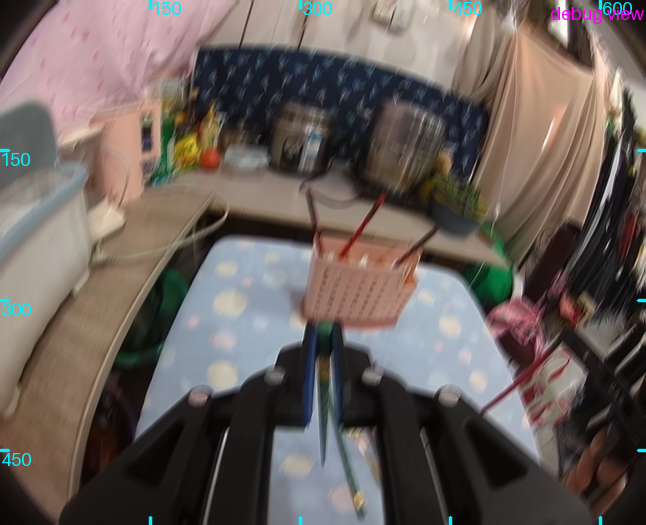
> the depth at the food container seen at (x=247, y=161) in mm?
726 millimetres
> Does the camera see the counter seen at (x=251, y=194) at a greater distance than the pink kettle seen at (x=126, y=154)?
Yes
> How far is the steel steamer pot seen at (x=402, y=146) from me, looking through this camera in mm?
729 millimetres
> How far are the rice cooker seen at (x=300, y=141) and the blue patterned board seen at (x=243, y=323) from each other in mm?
652 millimetres
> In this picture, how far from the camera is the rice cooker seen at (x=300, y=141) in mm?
786 millimetres
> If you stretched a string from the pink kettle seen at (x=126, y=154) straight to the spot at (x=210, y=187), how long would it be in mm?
301 millimetres
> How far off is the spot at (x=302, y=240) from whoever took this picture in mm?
718 millimetres
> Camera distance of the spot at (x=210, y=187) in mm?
677 millimetres
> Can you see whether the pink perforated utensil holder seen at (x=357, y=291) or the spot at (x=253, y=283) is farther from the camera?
The spot at (x=253, y=283)
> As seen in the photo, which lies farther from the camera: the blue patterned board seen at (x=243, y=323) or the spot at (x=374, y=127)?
The spot at (x=374, y=127)
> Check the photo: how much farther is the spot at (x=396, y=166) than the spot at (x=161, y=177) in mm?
157 millimetres
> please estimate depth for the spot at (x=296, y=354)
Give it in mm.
91 millimetres
